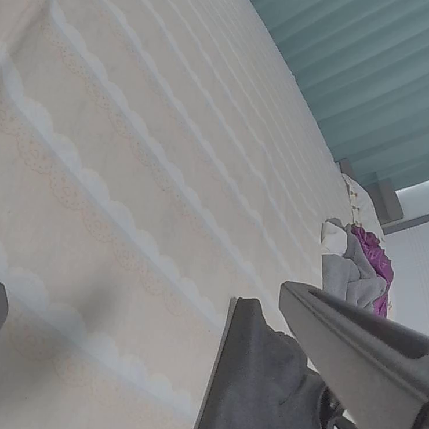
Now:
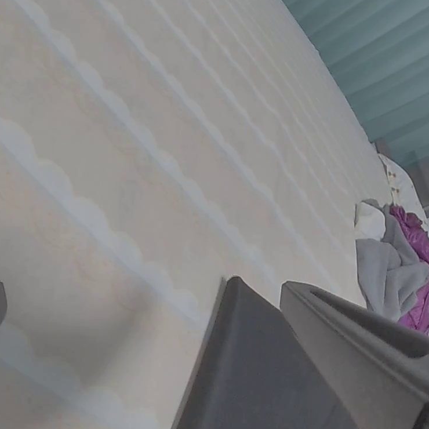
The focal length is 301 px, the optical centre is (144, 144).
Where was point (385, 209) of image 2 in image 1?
[348, 228]
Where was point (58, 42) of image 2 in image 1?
[115, 95]
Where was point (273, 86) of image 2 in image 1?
[261, 119]
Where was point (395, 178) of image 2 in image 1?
[356, 197]
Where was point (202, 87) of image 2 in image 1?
[212, 127]
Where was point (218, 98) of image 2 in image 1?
[223, 136]
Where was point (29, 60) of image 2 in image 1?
[98, 113]
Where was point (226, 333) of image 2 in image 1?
[234, 329]
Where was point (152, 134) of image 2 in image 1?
[181, 173]
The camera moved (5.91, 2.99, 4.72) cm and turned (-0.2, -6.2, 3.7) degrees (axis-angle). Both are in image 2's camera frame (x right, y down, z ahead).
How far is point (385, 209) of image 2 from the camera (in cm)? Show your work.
Same point in image 1: (348, 228)
Lens distortion: too large to triangulate
Estimated depth ~ 54.9 cm
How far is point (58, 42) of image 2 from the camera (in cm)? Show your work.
Same point in image 1: (115, 95)
Lens distortion: too large to triangulate
Estimated depth ~ 19.6 cm
